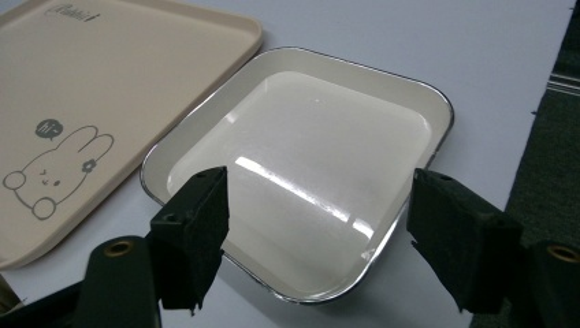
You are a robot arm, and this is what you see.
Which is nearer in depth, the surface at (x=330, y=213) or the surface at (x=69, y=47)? the surface at (x=330, y=213)
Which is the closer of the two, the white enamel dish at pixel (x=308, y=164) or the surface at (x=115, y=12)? the white enamel dish at pixel (x=308, y=164)
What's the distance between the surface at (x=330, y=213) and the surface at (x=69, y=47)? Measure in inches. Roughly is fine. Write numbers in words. fourteen inches
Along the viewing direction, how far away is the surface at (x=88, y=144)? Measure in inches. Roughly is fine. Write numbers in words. nine inches
